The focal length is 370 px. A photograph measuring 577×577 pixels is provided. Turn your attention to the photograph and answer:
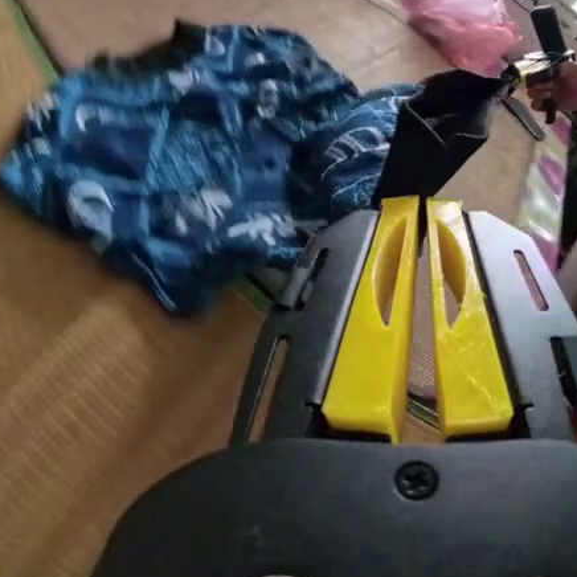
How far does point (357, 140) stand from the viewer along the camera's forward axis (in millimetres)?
465

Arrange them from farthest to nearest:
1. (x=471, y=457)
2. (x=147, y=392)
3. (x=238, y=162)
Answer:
(x=238, y=162), (x=147, y=392), (x=471, y=457)

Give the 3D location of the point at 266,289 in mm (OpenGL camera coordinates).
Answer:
(-23, -1, -412)

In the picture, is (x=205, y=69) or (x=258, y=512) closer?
(x=258, y=512)

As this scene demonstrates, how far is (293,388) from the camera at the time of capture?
77 mm

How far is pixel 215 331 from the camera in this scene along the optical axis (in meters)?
0.377

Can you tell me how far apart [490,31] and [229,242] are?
37.83 inches

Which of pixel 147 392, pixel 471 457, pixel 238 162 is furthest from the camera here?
pixel 238 162

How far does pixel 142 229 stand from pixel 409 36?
88.5cm

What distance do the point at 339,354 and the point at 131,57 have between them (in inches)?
22.97

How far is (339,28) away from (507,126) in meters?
0.512

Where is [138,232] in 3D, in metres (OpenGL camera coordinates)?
(-0.152, 0.048, -0.372)

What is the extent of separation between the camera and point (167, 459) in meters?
0.315

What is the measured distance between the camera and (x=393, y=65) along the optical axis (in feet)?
2.349

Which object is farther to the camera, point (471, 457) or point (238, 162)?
point (238, 162)

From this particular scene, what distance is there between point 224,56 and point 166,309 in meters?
0.420

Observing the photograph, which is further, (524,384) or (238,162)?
(238,162)

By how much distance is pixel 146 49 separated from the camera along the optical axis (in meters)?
0.499

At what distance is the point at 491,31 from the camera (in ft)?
2.512

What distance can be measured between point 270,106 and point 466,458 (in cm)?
54.5

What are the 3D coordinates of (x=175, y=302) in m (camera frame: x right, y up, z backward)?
(-0.110, -0.016, -0.371)

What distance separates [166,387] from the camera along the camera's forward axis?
1.119 feet

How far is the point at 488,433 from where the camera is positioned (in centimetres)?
6.1
